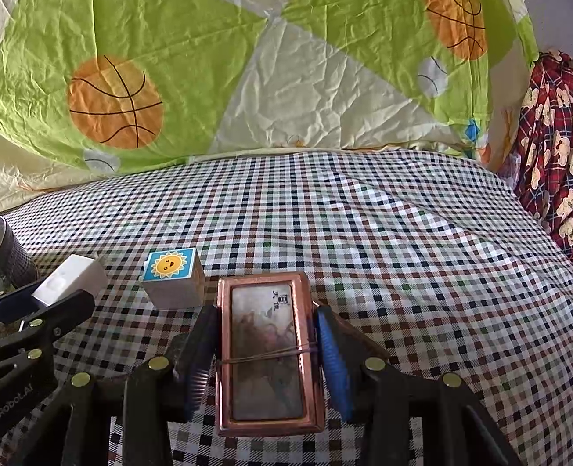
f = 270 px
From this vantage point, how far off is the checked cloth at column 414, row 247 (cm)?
Approximately 23.0 cm.
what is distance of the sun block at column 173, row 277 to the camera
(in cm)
I'd estimate 16.5 cm.
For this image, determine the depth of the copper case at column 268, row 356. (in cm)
It's about 9.9 cm away.
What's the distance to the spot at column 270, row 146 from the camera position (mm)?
It's roughly 397 mm from the lens.
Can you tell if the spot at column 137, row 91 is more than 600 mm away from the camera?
nope
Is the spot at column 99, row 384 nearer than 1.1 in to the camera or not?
nope
